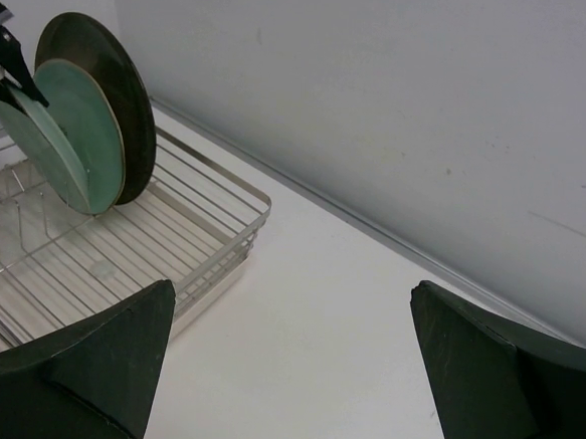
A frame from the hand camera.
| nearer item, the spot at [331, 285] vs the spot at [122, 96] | spot at [122, 96] |
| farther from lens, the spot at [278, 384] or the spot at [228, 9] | spot at [228, 9] |
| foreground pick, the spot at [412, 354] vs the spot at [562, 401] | spot at [562, 401] |
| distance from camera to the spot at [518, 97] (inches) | 20.7 |
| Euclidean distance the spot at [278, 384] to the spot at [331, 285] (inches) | 6.7 |
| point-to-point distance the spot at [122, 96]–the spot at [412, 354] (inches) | 19.4 |
